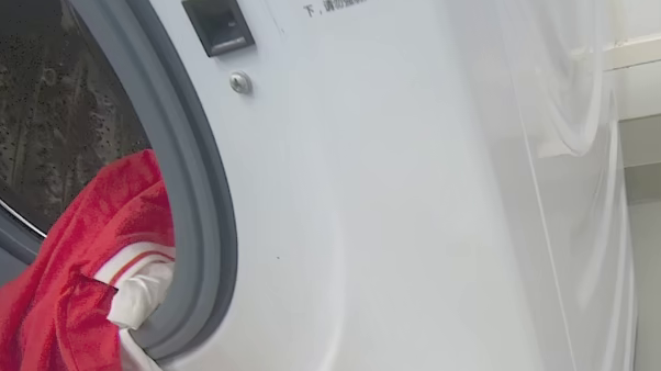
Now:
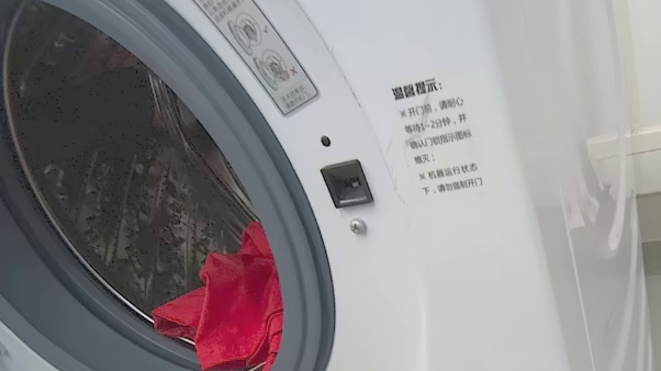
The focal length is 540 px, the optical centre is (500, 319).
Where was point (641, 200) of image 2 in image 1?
[625, 123]
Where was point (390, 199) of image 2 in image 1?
[268, 32]
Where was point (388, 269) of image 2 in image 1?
[286, 144]
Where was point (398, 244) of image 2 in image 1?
[288, 98]
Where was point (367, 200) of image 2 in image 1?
[246, 42]
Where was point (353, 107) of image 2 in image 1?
out of view
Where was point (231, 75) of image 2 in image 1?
out of view
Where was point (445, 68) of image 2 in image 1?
out of view
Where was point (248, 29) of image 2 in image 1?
out of view
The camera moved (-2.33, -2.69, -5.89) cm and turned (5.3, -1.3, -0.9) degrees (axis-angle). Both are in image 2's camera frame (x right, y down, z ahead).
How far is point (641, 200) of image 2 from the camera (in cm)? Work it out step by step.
Match in image 1: (625, 123)
Lens distortion: small
Without the rotation = (625, 123) rotated by (-5.3, 1.3, 0.9) degrees = (637, 179)
Parallax in y = 179 - 200 = -21 px
Pixels from centre = 179 - 319 = -140 px
Depth = (focal length · move down - pixels from centre · move ahead) / parallax = (540 · (-2.69) - (-140) · (-5.89)) / (-21) = (-1452.6 - 824.6) / (-21) = -2277.2 / (-21) = 108.4 cm
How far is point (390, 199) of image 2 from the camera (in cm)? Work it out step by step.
Match in image 1: (268, 32)
Lens distortion: small
Without the rotation = (268, 32) rotated by (-5.3, 1.3, 0.9) degrees = (296, 92)
Parallax in y = 92 - 199 = -107 px
Pixels from centre = 92 - 319 = -227 px
Depth = (focal length · move down - pixels from centre · move ahead) / parallax = (540 · (-2.69) - (-227) · (-5.89)) / (-107) = (-1452.6 - 1337.03) / (-107) = -2789.63 / (-107) = 26.1 cm
